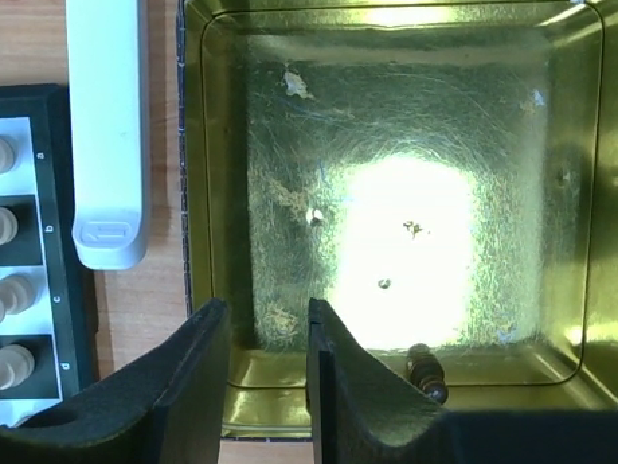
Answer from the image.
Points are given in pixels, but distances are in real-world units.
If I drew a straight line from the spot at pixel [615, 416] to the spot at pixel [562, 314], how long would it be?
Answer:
~25.1 cm
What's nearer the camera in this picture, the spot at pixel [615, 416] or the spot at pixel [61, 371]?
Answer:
the spot at pixel [615, 416]
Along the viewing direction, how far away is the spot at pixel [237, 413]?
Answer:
~23.5 cm
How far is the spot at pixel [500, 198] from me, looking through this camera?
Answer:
~25.6 cm
